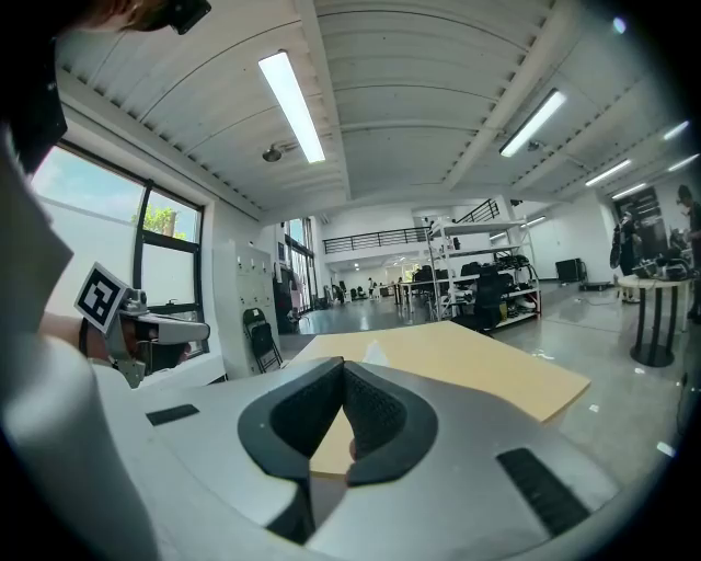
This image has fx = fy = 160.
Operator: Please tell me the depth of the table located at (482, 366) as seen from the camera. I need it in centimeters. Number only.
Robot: 45
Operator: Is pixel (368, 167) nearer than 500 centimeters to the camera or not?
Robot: Yes
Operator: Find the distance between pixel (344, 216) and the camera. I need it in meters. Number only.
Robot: 5.04
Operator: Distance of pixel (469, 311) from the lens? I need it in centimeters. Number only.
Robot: 209
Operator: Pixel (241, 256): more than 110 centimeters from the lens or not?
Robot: Yes
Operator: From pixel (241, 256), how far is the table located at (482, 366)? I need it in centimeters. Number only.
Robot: 243
